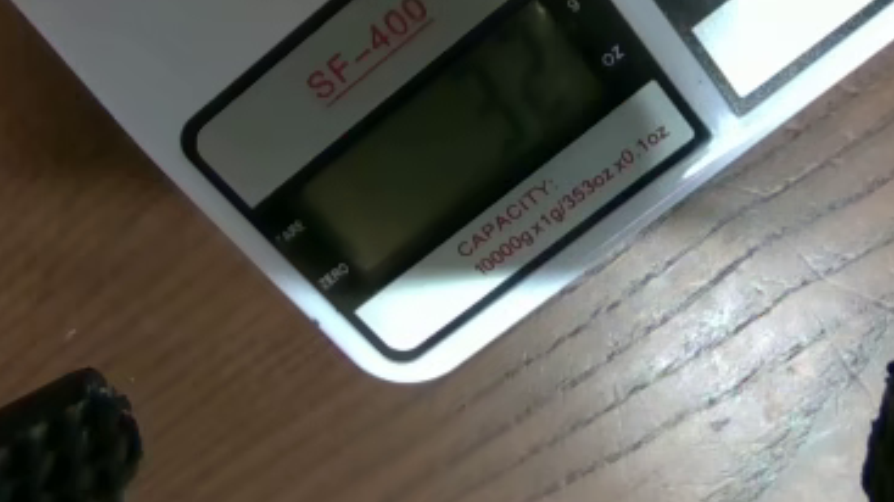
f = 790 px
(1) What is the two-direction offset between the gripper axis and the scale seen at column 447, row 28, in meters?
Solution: left by 0.009, then up by 0.034
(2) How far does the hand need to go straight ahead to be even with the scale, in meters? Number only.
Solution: 0.049
